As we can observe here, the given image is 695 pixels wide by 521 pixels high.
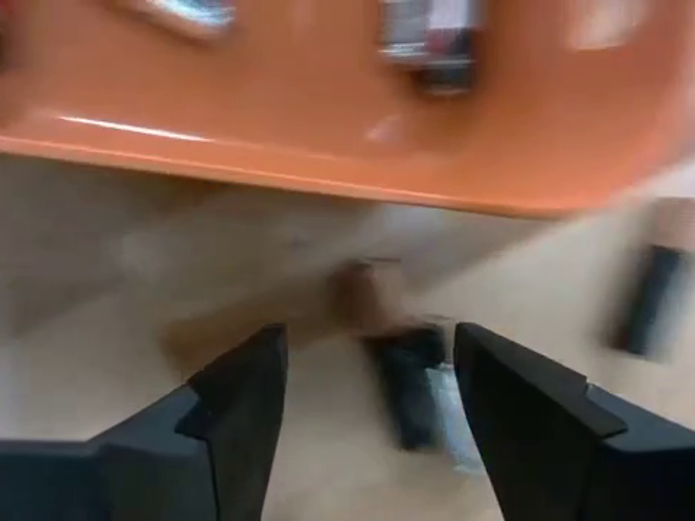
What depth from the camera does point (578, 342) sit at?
0.15 m

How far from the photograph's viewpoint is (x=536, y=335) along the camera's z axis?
0.15 meters

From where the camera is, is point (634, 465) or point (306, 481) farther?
point (306, 481)

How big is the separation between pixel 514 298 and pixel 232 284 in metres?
0.08

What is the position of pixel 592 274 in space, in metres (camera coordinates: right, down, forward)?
(0.078, 0.004, 0.151)

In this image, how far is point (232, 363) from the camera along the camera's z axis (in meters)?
0.08

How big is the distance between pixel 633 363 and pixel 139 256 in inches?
6.19

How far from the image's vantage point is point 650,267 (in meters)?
0.15

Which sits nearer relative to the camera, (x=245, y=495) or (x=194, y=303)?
(x=245, y=495)

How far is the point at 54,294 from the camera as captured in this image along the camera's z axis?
110mm

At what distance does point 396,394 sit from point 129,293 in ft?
0.24

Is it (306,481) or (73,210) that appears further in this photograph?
(306,481)

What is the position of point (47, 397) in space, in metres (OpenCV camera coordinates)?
(-0.073, 0.033, 0.111)

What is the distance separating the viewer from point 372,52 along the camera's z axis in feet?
0.41

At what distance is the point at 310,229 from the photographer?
0.12 meters

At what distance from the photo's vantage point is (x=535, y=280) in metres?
0.14

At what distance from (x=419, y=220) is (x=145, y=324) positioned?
7.8 centimetres

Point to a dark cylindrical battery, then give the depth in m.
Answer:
(403, 384), 0.124 m
